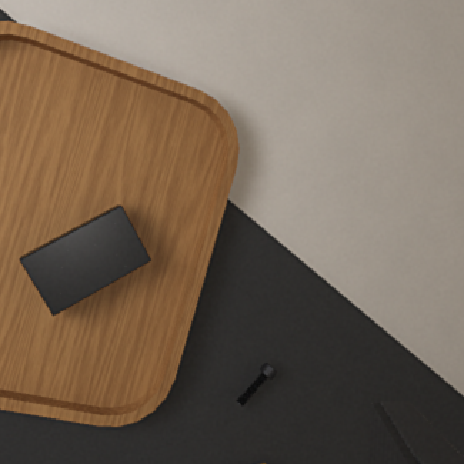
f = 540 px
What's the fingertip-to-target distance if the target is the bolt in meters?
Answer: 0.330
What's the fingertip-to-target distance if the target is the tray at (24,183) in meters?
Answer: 0.302
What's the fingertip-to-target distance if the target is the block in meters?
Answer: 0.272
